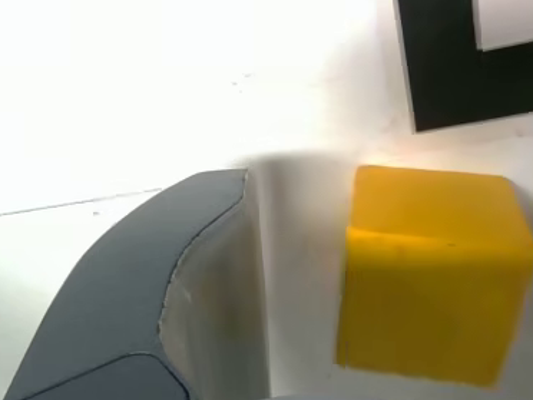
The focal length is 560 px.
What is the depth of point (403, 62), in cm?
14.3
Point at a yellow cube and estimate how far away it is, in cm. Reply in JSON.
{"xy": [440, 241], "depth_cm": 12.1}
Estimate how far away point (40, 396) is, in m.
0.072
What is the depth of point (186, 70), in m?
0.156
